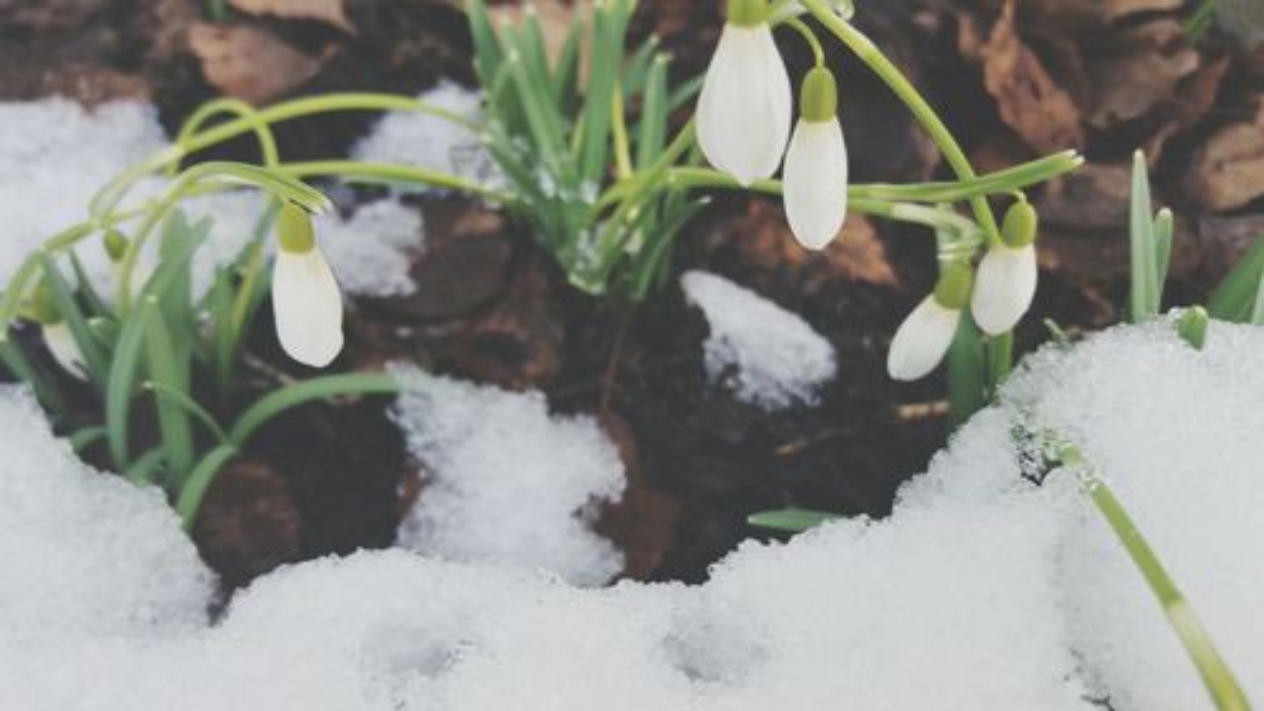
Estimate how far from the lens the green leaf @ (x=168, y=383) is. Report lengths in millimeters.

322

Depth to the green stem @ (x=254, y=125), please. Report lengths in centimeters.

35.0

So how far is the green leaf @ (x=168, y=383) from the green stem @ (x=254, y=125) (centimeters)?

4.9

